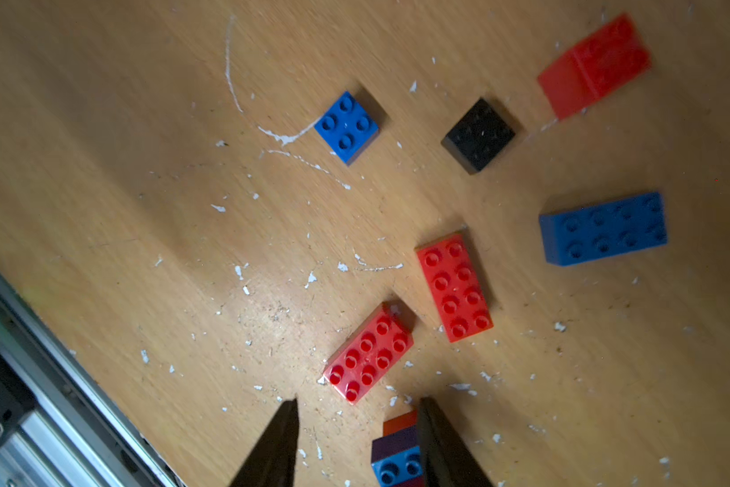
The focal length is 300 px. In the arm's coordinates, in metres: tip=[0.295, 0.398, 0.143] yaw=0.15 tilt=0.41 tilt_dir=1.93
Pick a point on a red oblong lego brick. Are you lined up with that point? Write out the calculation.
Red oblong lego brick: at (378, 342)
Where the gripper would land: (367, 304)
Error right in the image ≈ 0.009 m
Error up in the image ≈ -0.021 m
Image right, in the arm's axes = (cos(yaw), sin(yaw)) = (cos(0.15), sin(0.15)) = (0.989, 0.149)
Image up, in the arm's axes = (-sin(yaw), cos(yaw)) = (-0.149, 0.989)
Move = error right × image right + error up × image up = 0.009 × (0.989, 0.149) + (-0.021) × (-0.149, 0.989) = (0.012, -0.019) m
New position = tip + move = (0.295, 0.398) + (0.012, -0.019) = (0.307, 0.379) m
Distance to move = √(0.012² + (-0.019)²) = 0.022 m
Lined up (within 0.02 m)? 0.022 ≥ 0.02, so no
